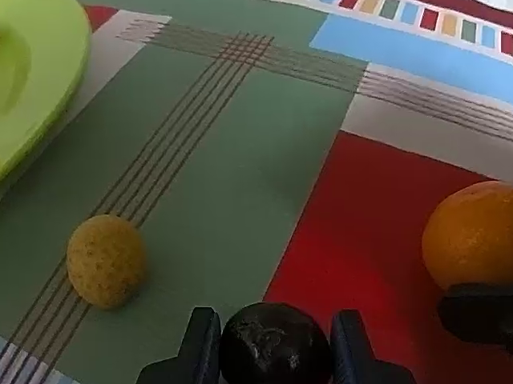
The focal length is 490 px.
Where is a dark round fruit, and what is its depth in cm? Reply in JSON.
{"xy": [275, 362], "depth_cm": 10.8}
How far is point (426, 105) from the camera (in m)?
0.215
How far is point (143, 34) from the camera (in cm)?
24.7
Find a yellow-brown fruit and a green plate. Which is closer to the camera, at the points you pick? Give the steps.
Yellow-brown fruit: pixel (107, 262), depth ~ 13.6 cm
Green plate: pixel (1, 128), depth ~ 18.4 cm
Compare the depths: 13.6 < 18.4
Answer: yellow-brown fruit
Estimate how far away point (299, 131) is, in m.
0.200
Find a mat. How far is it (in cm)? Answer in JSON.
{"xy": [388, 235], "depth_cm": 16.8}
